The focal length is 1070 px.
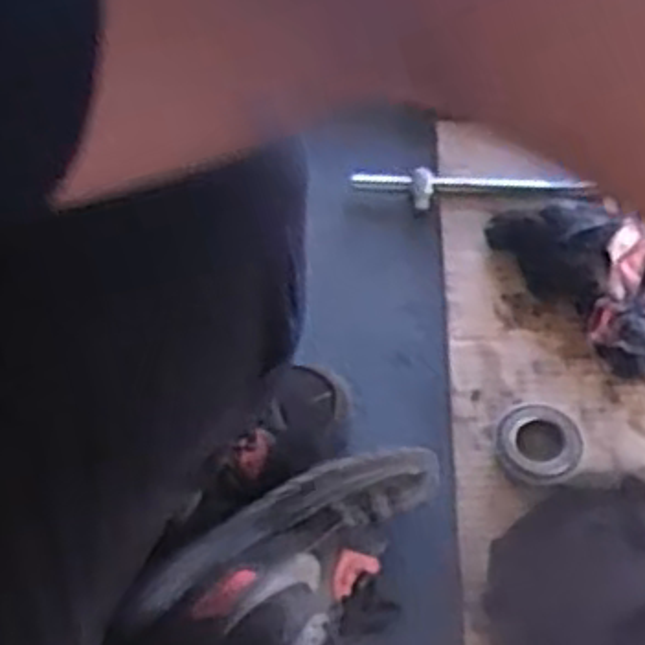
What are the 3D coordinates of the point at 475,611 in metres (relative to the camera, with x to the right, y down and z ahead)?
(0.115, 0.219, 0.817)

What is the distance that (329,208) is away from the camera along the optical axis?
40.86 inches

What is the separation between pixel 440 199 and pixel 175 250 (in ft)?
2.013

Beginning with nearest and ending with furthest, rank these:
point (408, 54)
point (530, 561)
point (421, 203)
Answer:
point (408, 54)
point (530, 561)
point (421, 203)

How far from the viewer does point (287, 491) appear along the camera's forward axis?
775 millimetres

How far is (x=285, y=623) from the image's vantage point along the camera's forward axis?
0.706 metres

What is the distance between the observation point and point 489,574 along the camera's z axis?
0.830 metres

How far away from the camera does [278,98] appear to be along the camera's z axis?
0.249m

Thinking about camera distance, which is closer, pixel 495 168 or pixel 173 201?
pixel 173 201

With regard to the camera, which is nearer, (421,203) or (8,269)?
(8,269)

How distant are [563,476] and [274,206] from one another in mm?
506

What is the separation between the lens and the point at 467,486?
86.5 centimetres

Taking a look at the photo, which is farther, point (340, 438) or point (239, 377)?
point (340, 438)

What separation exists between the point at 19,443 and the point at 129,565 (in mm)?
87

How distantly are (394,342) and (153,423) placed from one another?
484mm

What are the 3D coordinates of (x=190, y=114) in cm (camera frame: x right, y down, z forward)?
(-3.0, -4.8, 24.5)

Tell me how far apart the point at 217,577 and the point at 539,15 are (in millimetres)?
563

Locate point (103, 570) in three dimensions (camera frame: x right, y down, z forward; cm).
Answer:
(-10.9, 12.4, 52.8)

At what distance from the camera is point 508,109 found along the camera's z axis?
255mm

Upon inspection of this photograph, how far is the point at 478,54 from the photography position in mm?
250

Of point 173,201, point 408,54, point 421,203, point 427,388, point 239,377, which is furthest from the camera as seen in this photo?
point 421,203

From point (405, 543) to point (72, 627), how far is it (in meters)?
0.363

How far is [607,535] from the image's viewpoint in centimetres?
83.2
